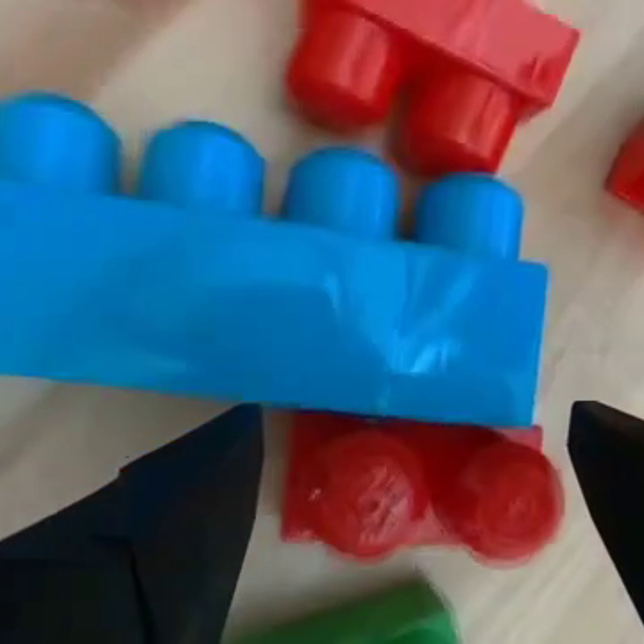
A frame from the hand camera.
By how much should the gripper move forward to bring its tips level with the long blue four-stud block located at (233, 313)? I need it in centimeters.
1.4 centimeters.
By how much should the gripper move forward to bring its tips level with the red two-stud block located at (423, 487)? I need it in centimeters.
0.9 centimeters.
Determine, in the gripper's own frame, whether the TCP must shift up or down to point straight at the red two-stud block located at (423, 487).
Down.
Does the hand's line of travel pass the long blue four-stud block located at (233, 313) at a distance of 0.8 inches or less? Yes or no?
No.
